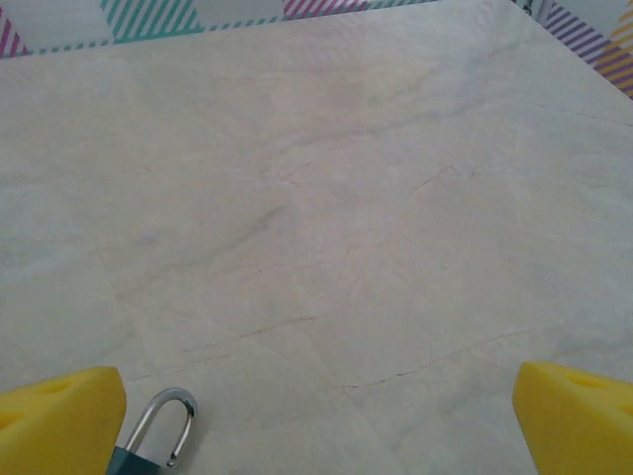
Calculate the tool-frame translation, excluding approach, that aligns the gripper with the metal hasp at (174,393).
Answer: Left by 5.4 centimetres, then down by 4.6 centimetres.
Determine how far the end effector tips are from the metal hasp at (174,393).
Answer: About 8.1 centimetres.
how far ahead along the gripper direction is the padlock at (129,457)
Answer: About 1.1 centimetres.
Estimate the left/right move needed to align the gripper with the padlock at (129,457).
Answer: Left by 6.0 centimetres.
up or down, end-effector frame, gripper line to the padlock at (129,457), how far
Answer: Down by 4.4 centimetres.
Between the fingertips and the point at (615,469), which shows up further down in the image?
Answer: The point at (615,469).
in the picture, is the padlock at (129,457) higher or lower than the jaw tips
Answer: Lower.
